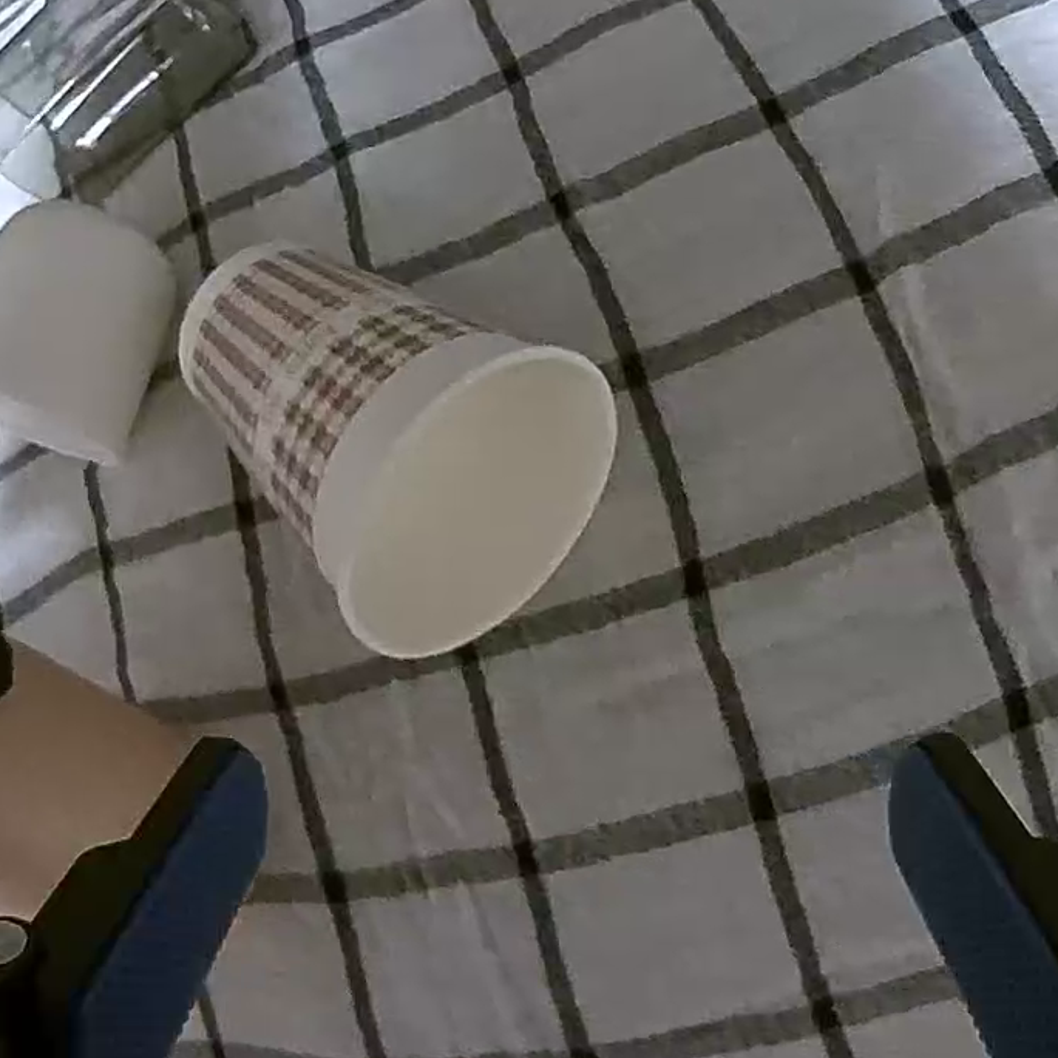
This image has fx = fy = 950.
- the white cup seen at (437, 459) real width: 6 centimetres
